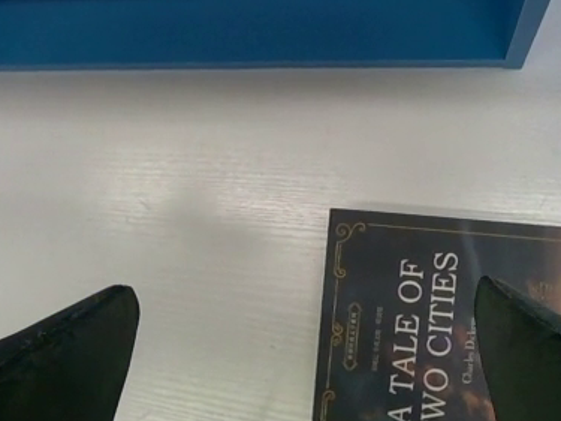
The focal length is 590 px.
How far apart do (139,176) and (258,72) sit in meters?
0.11

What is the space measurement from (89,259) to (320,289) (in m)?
0.16

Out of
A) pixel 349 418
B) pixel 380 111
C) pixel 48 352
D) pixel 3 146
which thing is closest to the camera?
pixel 48 352

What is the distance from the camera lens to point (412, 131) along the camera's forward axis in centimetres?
37.3

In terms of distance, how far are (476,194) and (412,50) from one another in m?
0.10

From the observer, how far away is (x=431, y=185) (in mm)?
365

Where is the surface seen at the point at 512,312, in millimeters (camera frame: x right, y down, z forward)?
(47, 21, 116)

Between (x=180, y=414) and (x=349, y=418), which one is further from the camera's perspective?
(x=180, y=414)

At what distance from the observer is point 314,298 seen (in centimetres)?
37.4

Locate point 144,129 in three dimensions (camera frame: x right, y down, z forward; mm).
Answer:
(-94, -56, 420)

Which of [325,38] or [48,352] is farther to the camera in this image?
[325,38]

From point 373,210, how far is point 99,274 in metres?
0.19

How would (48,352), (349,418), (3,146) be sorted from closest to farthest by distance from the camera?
(48,352) → (349,418) → (3,146)

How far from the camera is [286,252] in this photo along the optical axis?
0.38m

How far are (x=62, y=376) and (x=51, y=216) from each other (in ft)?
1.12

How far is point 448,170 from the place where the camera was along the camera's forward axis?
36.4 cm

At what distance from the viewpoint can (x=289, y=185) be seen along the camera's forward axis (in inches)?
15.30

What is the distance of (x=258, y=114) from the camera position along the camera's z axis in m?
0.40

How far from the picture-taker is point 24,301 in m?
0.43

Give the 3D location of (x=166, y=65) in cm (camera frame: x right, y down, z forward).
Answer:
(-7.8, -10.0, 41.6)

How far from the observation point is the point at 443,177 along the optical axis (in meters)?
0.36

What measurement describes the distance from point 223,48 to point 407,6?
0.412 ft
